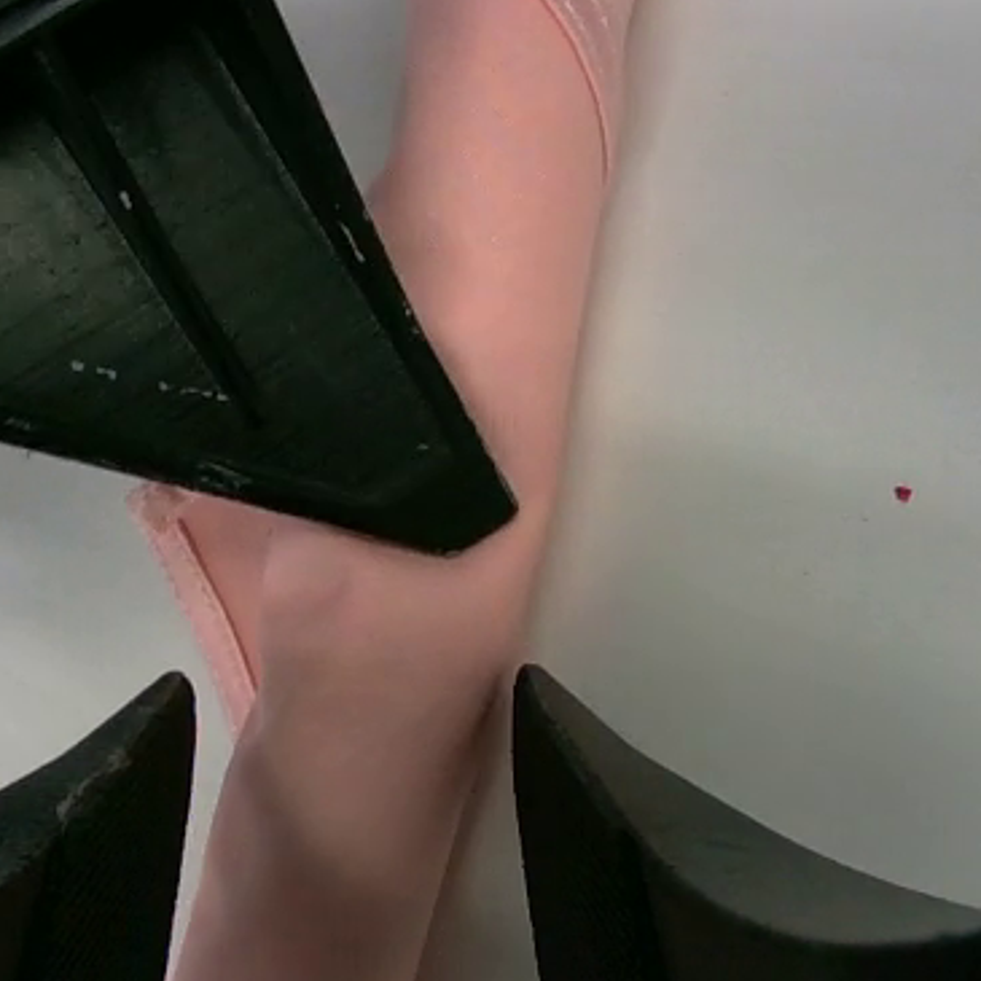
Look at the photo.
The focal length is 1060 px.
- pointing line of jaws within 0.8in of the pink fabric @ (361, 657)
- yes
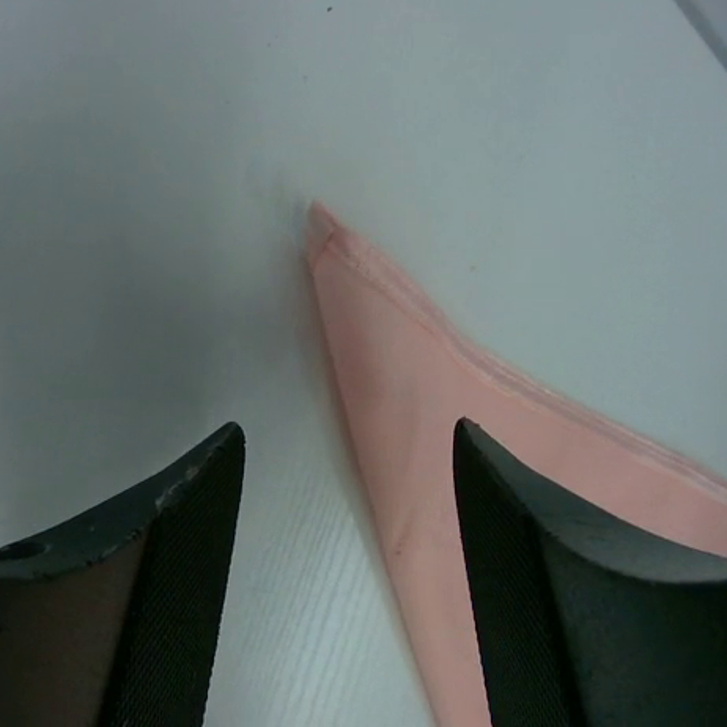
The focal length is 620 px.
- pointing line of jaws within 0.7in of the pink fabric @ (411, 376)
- no
